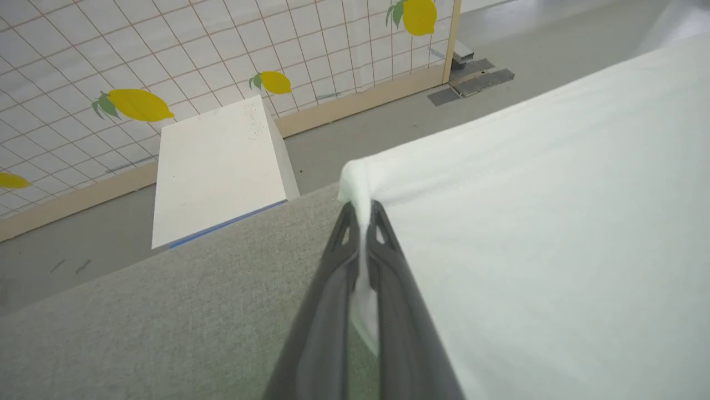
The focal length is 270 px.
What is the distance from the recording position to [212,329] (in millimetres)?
126

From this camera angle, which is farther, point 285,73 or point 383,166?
point 285,73

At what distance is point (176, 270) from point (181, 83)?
493 millimetres

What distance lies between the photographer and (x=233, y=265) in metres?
0.15

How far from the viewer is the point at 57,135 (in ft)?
1.69

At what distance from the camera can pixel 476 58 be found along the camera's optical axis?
75.2cm

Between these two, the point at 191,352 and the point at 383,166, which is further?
the point at 383,166

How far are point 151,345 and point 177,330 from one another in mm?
14

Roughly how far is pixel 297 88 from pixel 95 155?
470mm

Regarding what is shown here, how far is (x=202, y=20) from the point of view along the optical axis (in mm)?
437

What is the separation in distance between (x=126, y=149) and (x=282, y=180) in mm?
414

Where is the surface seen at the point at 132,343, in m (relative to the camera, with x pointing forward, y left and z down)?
(0.128, 0.108, 0.075)

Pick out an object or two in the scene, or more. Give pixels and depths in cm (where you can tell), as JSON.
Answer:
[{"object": "lemon-patterned grid screen", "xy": [166, 55], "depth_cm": 46.3}, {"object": "white box", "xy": [216, 167], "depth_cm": 48.1}, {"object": "garment", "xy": [527, 234]}]

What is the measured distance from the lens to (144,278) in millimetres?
151

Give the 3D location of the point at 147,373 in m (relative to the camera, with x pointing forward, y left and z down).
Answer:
(0.118, 0.094, 0.083)

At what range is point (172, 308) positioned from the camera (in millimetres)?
136

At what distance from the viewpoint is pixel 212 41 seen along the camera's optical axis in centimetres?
46.7

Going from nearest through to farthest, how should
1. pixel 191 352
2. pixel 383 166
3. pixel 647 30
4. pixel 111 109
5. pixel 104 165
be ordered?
pixel 191 352 → pixel 383 166 → pixel 111 109 → pixel 104 165 → pixel 647 30
